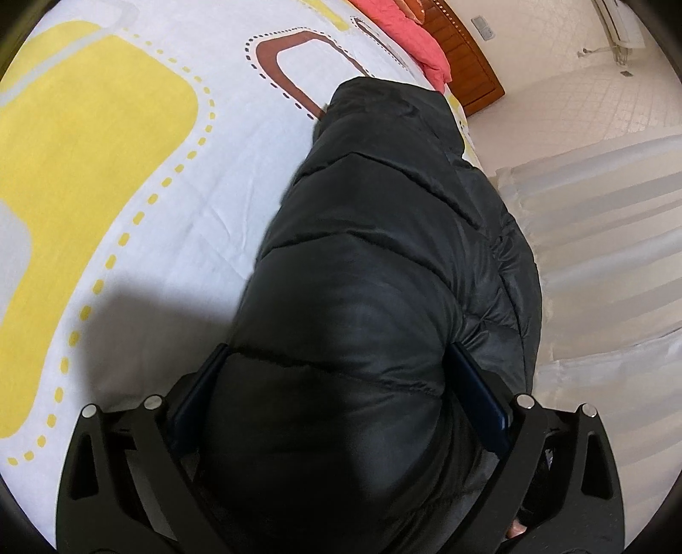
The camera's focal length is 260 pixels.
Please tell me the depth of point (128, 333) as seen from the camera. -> 75 mm.
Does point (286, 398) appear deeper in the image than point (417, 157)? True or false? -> False.
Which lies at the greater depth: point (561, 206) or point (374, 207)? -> Point (561, 206).
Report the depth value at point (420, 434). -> 79 mm.
